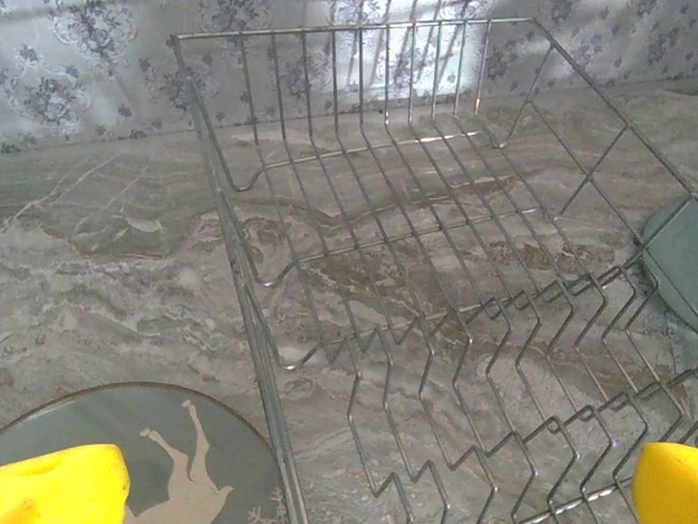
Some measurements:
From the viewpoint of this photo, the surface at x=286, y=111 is 21 inches away.
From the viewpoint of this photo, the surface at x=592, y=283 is 17 inches away.
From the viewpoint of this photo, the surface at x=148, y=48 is 18 inches away.
